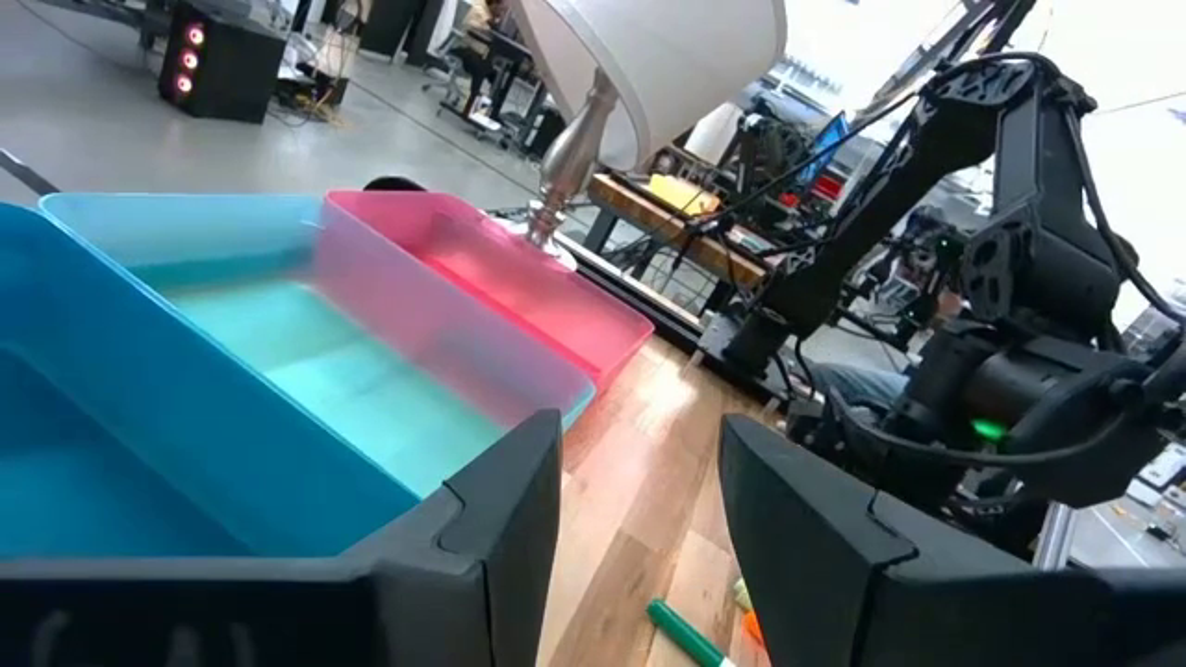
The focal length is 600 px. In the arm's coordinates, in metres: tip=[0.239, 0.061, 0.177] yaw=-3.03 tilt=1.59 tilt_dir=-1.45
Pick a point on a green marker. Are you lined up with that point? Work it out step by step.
Green marker: pixel (690, 640)
Where the gripper would land if lowered straight down: below the picture
Error right in the picture ≈ 0.129 m
Error up in the picture ≈ 0.155 m
Picture right, in the arm's axes = (cos(yaw), sin(yaw)) = (cos(-3.03), sin(-3.03)) = (-0.994, -0.111)
Picture up, in the arm's axes = (-sin(yaw), cos(yaw)) = (0.111, -0.994)
Move = error right · picture right + error up · picture up = 0.129 · (-0.994, -0.111) + 0.155 · (0.111, -0.994) = (-0.111, -0.168) m
Goal = tip + move = (0.239, 0.061) + (-0.111, -0.168) = (0.128, -0.107) m
Distance to move = √((-0.111)² + (-0.168)²) = 0.201 m
Lined up (within 0.02 m)? 0.201 ≥ 0.02, so no
